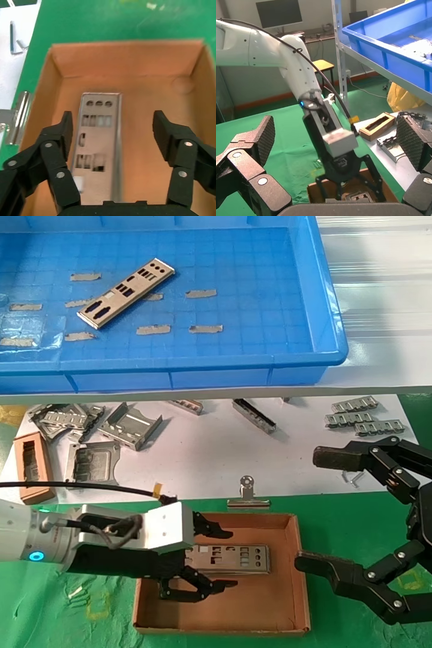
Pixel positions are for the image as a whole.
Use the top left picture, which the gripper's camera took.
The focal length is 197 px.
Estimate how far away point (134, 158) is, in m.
0.21
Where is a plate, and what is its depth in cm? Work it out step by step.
Pixel: (100, 135)
Opposite edges: (74, 148), (120, 148)
Apparent size = 120 − 74 = 46 px
True size ≈ 5.0 cm
Depth = focal length × true size / apparent size = 197 × 5.0 / 46 = 21.4 cm
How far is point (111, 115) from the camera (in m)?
0.22
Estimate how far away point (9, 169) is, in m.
0.10
